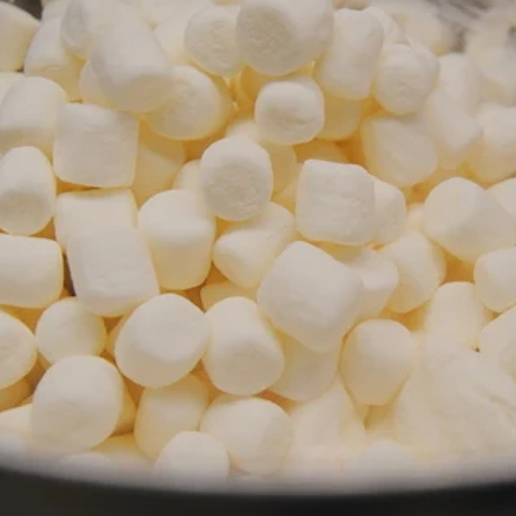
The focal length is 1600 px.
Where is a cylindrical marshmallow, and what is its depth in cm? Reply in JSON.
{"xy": [241, 349], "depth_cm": 22.3}
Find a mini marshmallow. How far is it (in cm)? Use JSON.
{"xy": [311, 297], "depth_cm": 22.3}
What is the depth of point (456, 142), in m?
0.256
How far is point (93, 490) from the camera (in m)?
0.166
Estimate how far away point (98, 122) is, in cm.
23.4
